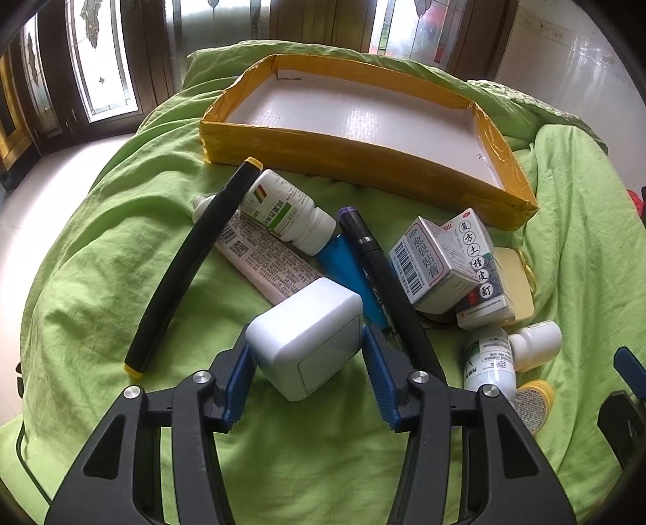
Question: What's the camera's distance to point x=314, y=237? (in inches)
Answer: Approximately 5.9 inches.

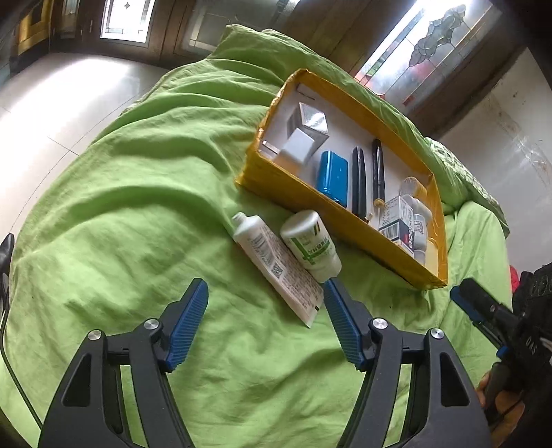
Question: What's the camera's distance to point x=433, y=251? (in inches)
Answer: Approximately 9.5 inches.

